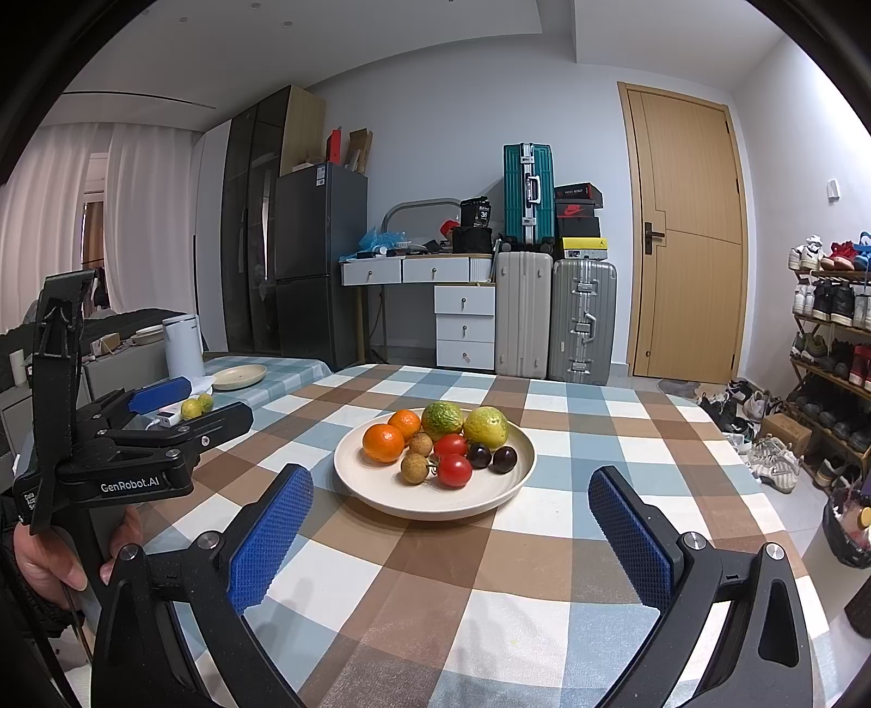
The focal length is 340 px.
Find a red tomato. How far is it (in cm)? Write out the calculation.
Pixel: (455, 470)
Endpoints: (438, 465), (471, 476)
Apparent size = sqrt((471 - 438)**2 + (476 - 465)**2) = 35 px
Real size ~ 3.0 cm
Depth = focal length * real size / apparent size = 340 * 3.0 / 35 = 29.1 cm
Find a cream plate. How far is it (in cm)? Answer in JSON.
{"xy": [376, 482], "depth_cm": 29.5}
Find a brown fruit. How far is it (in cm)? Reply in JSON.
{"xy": [422, 443], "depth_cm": 33.0}
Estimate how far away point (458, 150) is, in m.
1.94
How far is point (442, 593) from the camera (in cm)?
18.0
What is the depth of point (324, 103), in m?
2.04
